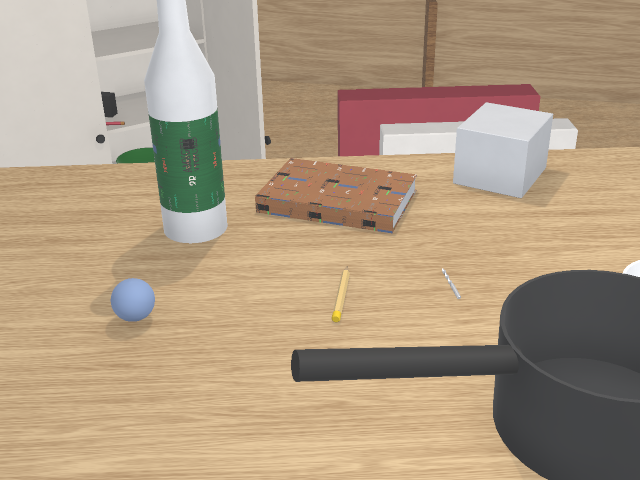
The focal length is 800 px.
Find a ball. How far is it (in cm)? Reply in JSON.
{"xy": [132, 300], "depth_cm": 76.6}
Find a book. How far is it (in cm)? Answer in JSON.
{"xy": [337, 194], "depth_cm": 97.8}
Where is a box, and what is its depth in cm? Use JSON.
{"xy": [502, 149], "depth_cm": 99.3}
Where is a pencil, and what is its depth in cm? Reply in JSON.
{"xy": [340, 295], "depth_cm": 81.1}
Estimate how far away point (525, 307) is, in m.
0.68
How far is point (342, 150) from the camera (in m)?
2.60
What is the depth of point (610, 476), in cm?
57.6
